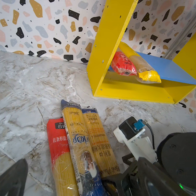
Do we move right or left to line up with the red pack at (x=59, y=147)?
Going by the photo, left.
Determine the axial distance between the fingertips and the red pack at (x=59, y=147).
Approximately 14 centimeters.
